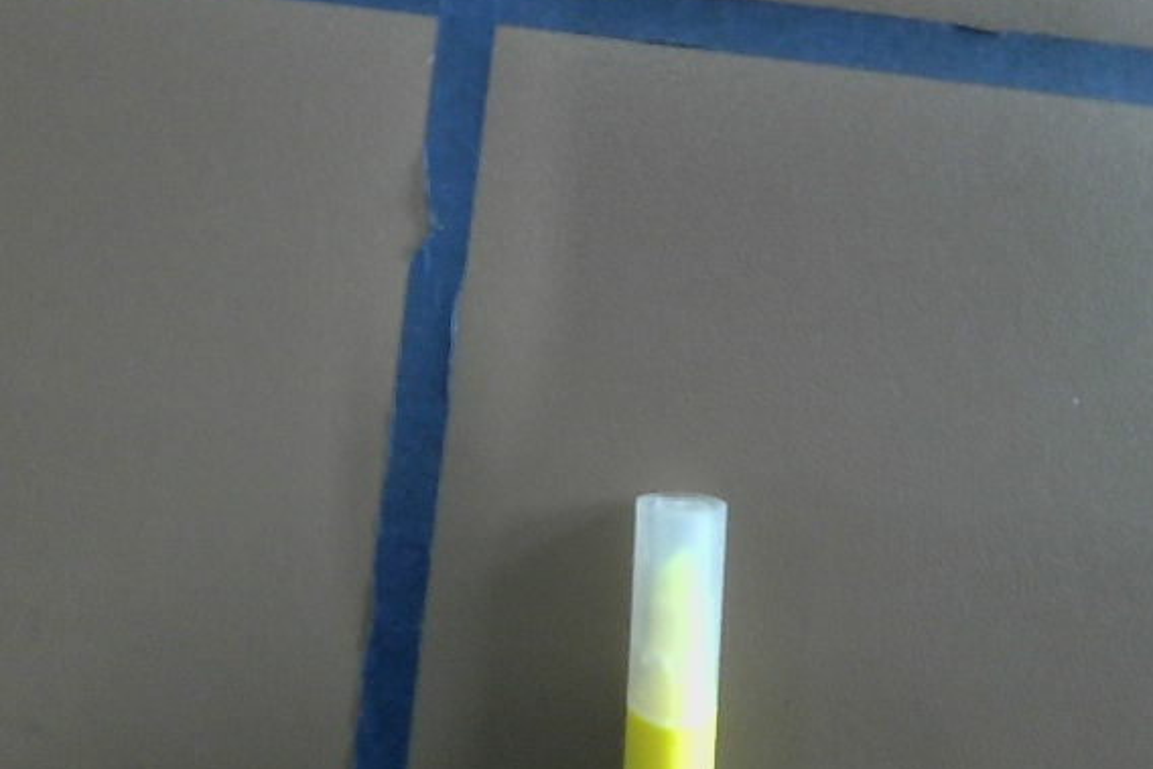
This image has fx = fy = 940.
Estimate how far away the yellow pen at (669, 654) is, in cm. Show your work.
True size ≈ 1.5 cm
Edges: (629, 652), (718, 657)
Size in pixels = √((718 - 629)² + (657 - 652)²) = 89 px
Depth = focal length × true size / size in pixels = 940 × 1.5 / 89 = 15.8 cm
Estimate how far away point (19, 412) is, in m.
0.166
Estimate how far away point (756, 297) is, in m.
0.168
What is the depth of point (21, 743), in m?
0.167
